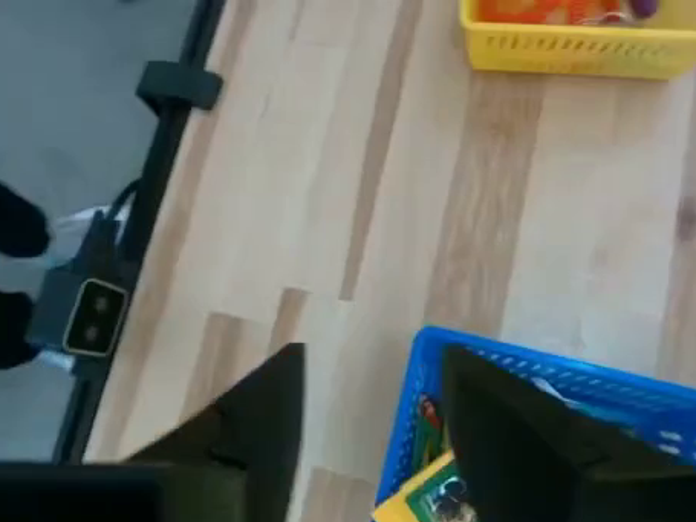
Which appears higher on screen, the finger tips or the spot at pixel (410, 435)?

The finger tips

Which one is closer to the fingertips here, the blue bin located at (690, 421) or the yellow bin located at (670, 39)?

The blue bin

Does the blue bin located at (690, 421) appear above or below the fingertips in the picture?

Below

